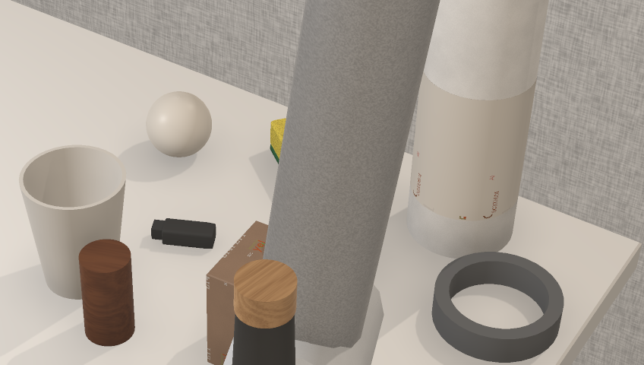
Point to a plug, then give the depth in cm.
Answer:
(184, 233), 114.8 cm

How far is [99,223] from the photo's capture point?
1.06 m

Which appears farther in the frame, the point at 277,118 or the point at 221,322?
the point at 277,118

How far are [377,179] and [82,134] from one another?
0.52m

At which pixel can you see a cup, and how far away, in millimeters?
(71, 226), 1047 millimeters

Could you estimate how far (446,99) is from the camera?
107.5 cm

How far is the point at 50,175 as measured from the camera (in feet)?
3.60

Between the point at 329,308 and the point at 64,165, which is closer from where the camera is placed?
the point at 329,308

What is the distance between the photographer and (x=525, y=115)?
109.5cm

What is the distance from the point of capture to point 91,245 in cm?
104.5

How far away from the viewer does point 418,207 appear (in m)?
1.16

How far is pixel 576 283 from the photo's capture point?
3.746ft

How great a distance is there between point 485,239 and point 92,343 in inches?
12.61

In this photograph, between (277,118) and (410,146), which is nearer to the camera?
(277,118)

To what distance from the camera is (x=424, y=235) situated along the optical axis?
1162 mm

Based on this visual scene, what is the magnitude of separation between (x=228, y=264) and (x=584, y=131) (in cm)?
64.5

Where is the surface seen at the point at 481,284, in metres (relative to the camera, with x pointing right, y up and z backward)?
(0.125, -0.080, -1.136)

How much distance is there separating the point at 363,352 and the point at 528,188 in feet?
2.45

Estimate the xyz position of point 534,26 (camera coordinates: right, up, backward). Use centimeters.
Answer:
(15.3, 11.2, -104.1)
